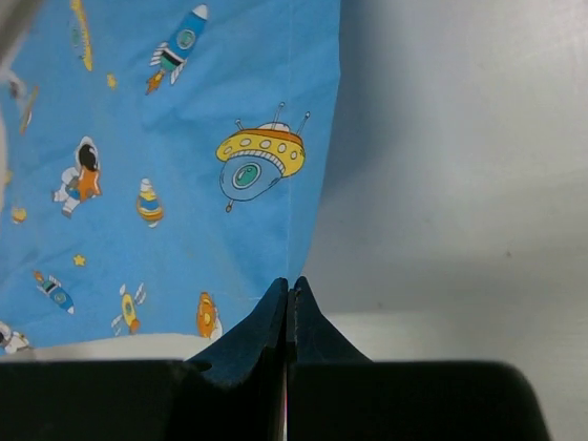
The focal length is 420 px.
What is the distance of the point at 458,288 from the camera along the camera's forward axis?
0.231m

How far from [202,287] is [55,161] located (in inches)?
7.80

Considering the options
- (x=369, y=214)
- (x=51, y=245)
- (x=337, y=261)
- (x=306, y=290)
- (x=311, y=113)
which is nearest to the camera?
(x=306, y=290)

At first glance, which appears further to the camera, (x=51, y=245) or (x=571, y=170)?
(x=51, y=245)

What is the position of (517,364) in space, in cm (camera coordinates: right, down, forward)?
(12.2, 7.9, 21.9)

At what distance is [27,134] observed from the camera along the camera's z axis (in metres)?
0.393

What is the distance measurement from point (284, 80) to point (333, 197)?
0.080 metres

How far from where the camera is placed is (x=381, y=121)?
23.8cm

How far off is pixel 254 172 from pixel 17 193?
0.997 ft

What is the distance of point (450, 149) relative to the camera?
8.56 inches

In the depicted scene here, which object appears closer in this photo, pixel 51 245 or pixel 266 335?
pixel 266 335

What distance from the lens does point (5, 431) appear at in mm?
31

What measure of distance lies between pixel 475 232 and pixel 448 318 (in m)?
0.055

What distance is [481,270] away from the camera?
22.1cm

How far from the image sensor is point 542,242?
199 mm

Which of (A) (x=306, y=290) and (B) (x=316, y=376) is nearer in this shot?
(B) (x=316, y=376)

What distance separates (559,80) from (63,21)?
1.143 ft

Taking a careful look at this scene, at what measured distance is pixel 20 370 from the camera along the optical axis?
0.112 ft

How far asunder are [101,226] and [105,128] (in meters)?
0.083

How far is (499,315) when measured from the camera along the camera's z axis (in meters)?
0.220

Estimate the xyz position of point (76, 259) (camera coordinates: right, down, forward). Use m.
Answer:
(-0.198, 0.036, 0.379)

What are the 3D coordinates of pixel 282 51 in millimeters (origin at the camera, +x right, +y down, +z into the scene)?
(-6, -93, 231)

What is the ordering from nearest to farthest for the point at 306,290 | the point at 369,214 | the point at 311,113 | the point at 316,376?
the point at 316,376
the point at 306,290
the point at 311,113
the point at 369,214
